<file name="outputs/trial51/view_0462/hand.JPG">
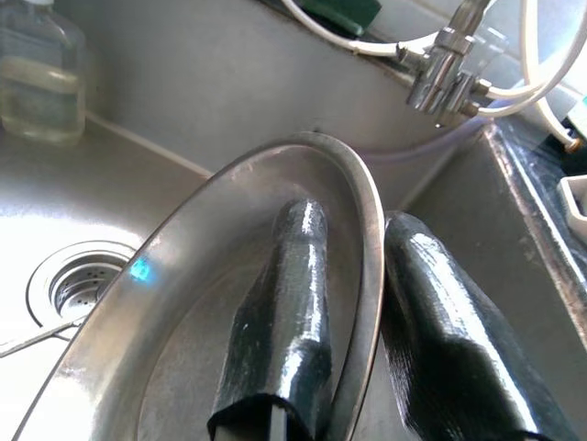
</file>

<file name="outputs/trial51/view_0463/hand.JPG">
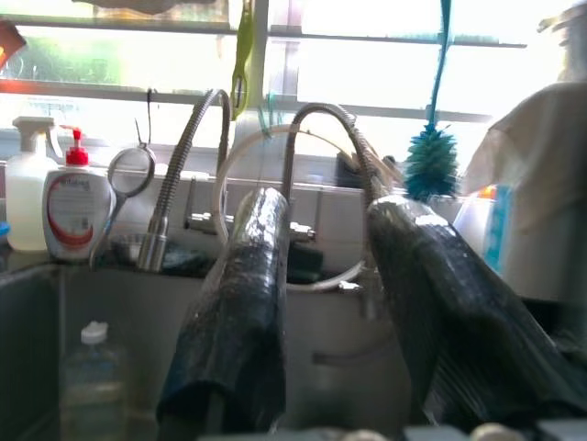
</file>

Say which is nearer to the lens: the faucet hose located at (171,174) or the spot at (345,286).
the faucet hose located at (171,174)
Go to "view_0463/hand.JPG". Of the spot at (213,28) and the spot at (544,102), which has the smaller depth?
the spot at (544,102)
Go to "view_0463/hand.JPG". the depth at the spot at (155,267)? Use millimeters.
352mm
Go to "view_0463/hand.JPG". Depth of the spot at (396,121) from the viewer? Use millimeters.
627mm
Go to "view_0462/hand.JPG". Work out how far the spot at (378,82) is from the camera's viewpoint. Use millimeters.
383mm
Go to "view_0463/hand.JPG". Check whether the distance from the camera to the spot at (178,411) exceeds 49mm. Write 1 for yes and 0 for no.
1
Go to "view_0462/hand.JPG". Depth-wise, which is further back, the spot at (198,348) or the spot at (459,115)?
the spot at (459,115)
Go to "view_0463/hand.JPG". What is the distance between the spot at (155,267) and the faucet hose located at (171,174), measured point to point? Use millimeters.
92mm
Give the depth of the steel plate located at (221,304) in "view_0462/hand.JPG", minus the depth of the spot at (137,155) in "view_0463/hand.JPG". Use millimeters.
-411mm
